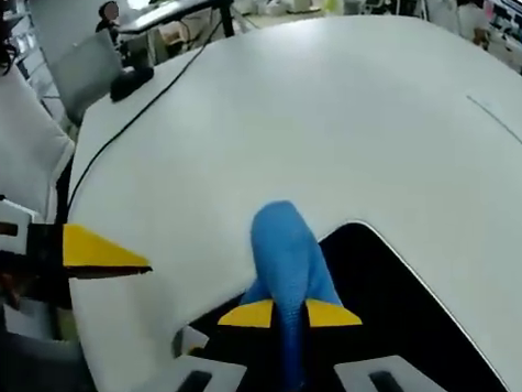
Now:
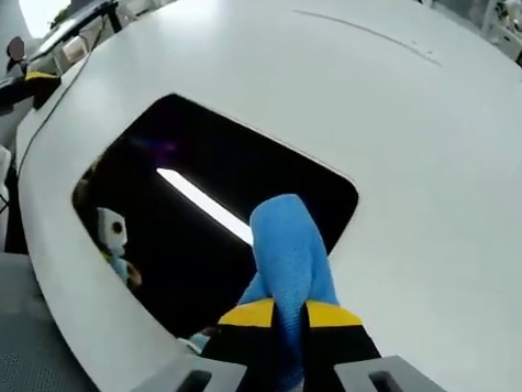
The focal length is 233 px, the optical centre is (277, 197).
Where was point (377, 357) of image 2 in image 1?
on the gripper
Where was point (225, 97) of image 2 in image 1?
[438, 263]
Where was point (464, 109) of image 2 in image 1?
out of view
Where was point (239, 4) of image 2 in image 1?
[399, 59]
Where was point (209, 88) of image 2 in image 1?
[417, 234]
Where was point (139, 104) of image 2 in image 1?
[302, 210]
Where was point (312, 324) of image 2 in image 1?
on the gripper
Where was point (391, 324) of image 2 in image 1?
out of view
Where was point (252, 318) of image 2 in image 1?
on the gripper
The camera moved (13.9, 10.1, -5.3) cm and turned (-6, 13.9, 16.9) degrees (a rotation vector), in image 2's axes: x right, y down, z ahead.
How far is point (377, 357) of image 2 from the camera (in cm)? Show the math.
In image 1: it moves with the camera, so can't triangulate
Estimated depth ≈ 5.8 cm
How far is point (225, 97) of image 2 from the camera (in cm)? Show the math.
In image 1: (438, 263)
Lens distortion: too large to triangulate
Estimated depth ≈ 21.4 cm
